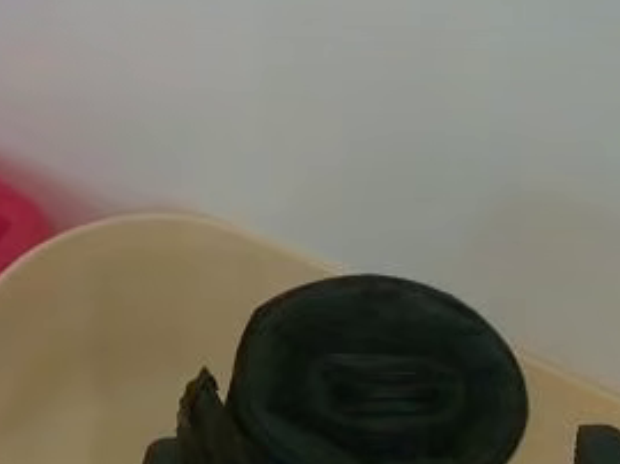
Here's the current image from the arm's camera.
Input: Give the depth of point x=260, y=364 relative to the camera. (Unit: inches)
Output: 5.7 inches.
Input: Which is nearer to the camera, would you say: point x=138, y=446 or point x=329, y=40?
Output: Point x=329, y=40.
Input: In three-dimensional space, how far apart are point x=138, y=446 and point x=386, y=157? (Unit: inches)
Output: 5.0 inches.
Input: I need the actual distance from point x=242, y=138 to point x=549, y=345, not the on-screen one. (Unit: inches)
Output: 4.1 inches.
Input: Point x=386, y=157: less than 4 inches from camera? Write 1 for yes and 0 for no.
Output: 0
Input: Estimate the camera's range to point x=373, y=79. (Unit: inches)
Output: 8.9 inches.
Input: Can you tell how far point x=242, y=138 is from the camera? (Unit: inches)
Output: 10.1 inches.
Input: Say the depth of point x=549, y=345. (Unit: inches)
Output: 9.9 inches.
